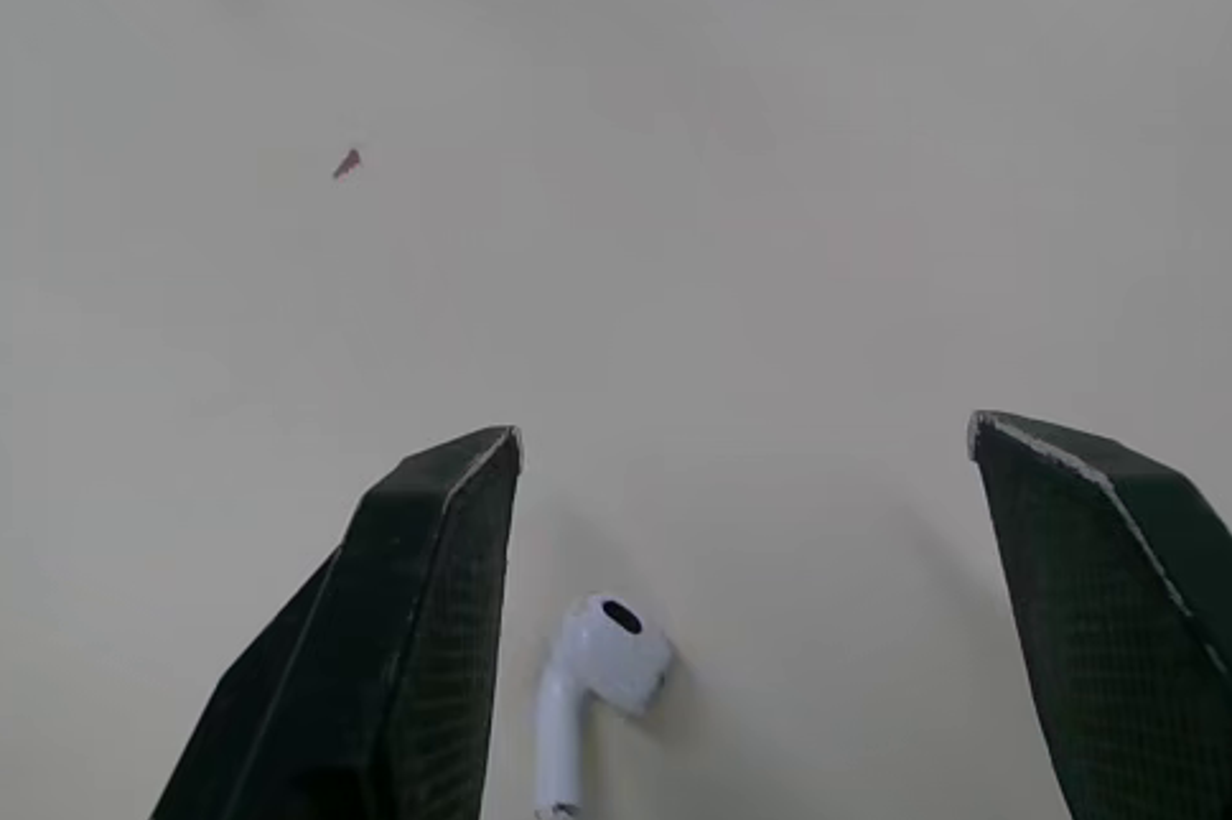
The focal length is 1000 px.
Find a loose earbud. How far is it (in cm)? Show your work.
Pixel: (586, 688)
Opposite edges: (535, 769), (638, 615)
Span in pixels = sqrt((638 - 535)**2 + (769 - 615)**2) = 185 px
Actual span ~ 2.4 cm
Distance = focal length * actual span / span in pixels = 1000 * 2.4 / 185 = 13.0 cm
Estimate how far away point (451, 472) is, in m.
0.081
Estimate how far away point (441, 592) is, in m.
0.071
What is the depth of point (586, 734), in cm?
13.5
